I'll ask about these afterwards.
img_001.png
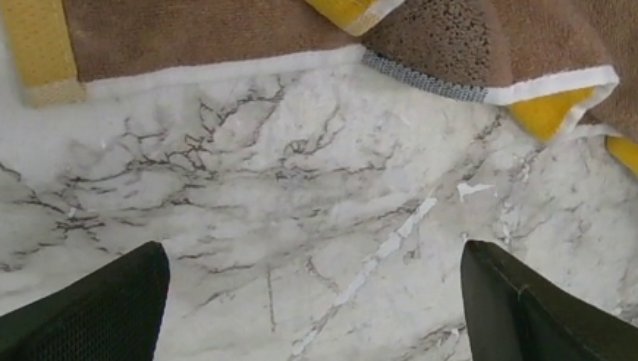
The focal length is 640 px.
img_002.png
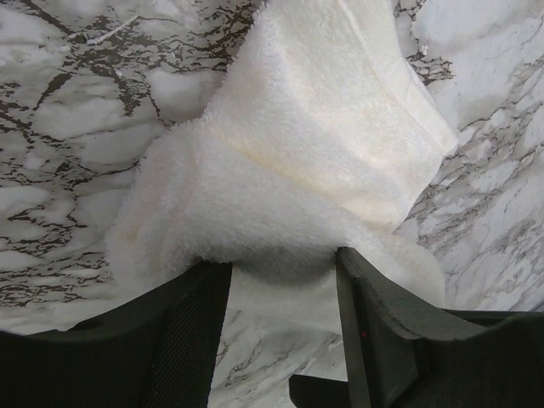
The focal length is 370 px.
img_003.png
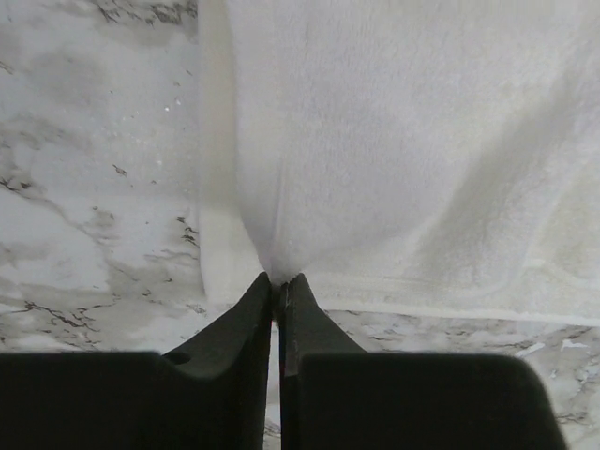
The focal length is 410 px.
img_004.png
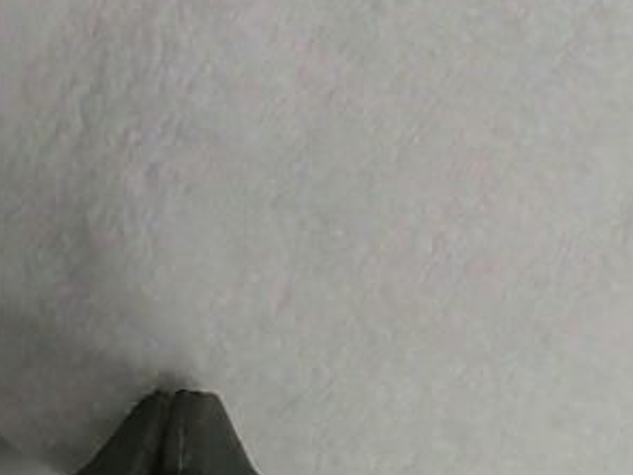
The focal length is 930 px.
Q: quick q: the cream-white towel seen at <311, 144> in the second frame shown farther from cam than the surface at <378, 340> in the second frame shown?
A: Yes.
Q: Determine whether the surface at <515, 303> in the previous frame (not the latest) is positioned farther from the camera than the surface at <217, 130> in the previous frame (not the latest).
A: Yes.
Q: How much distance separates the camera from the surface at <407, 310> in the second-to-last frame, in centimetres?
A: The camera is separated from the surface at <407, 310> in the second-to-last frame by 22.1 cm.
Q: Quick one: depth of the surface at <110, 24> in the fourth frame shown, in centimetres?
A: The distance from the camera to the surface at <110, 24> in the fourth frame shown is 12.1 cm.
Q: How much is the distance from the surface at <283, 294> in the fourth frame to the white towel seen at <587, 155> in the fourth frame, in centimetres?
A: The distance from the surface at <283, 294> in the fourth frame to the white towel seen at <587, 155> in the fourth frame is 6.5 cm.
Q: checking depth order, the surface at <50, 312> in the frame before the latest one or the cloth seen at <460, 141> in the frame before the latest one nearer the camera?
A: In the depth comparison of the surface at <50, 312> in the frame before the latest one and the cloth seen at <460, 141> in the frame before the latest one, the closer one is the cloth seen at <460, 141> in the frame before the latest one.
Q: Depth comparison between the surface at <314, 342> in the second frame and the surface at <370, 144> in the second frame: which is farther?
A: Of the surface at <314, 342> in the second frame and the surface at <370, 144> in the second frame, the camera is farther from the surface at <314, 342> in the second frame.
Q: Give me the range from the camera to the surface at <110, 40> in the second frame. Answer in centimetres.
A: Seen from the camera, the surface at <110, 40> in the second frame lies at a depth of 12.4 cm.
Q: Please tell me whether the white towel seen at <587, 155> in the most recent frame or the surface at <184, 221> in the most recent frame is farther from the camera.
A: Between the white towel seen at <587, 155> in the most recent frame and the surface at <184, 221> in the most recent frame, the one lying at greater depth is the white towel seen at <587, 155> in the most recent frame.
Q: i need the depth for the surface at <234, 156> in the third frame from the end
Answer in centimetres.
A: Measured from the camera, the surface at <234, 156> in the third frame from the end is 12.7 cm away.
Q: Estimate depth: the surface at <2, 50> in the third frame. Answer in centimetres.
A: The surface at <2, 50> in the third frame is at a depth of 14.8 cm.
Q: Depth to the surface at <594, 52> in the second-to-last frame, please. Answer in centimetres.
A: Seen from the camera, the surface at <594, 52> in the second-to-last frame lies at a depth of 16.2 cm.
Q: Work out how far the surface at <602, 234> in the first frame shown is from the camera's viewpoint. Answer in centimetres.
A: The surface at <602, 234> in the first frame shown sits 33.2 cm from the camera.
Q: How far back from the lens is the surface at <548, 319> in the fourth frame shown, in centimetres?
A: The z-distance from the camera to the surface at <548, 319> in the fourth frame shown is 18.9 cm.
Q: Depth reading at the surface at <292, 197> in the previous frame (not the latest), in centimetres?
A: The surface at <292, 197> in the previous frame (not the latest) lies at roughly 18.0 cm from the camera.
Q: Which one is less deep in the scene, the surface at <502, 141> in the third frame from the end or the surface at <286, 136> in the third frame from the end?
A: In the comparison between the surface at <502, 141> in the third frame from the end and the surface at <286, 136> in the third frame from the end, the closer to the camera is the surface at <286, 136> in the third frame from the end.
